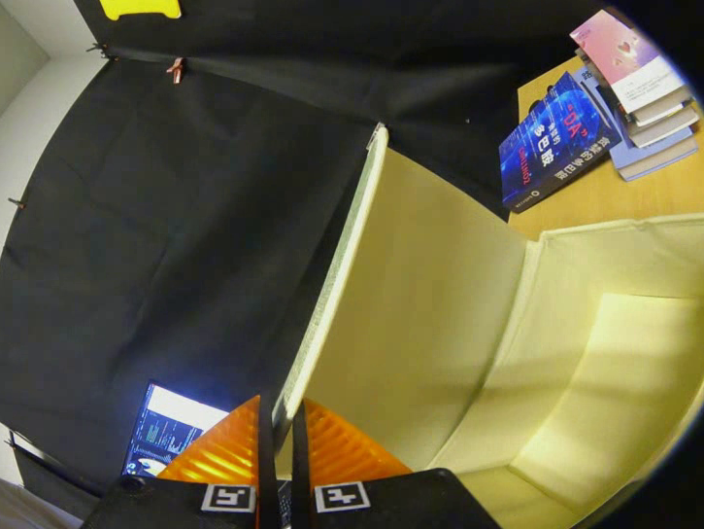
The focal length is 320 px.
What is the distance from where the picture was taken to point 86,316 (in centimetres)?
70.7

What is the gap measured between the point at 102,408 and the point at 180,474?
1055 mm

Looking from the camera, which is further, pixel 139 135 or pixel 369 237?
pixel 139 135

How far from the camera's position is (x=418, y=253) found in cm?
18.7

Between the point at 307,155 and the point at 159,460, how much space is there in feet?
3.59

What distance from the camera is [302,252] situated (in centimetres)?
85.4

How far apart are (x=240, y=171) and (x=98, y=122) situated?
0.65 m

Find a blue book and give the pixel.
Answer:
[554, 146]

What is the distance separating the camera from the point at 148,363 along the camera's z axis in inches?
28.91

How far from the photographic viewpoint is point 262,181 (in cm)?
85.3

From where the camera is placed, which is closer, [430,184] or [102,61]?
[430,184]

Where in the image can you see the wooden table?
(665, 189)

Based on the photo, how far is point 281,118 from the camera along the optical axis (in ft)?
2.91

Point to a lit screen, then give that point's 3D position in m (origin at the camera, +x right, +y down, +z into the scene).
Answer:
(169, 432), at (-0.452, 0.513, 0.624)

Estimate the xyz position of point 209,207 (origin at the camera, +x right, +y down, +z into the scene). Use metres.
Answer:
(-0.393, -0.187, 0.814)

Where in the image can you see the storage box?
[626,267]

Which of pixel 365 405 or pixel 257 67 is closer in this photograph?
pixel 365 405

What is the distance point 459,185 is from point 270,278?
0.66 metres

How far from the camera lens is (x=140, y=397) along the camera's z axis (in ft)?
2.36

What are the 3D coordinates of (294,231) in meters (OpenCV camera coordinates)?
(-0.154, -0.103, 0.856)

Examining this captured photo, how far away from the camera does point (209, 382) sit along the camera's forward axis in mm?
770
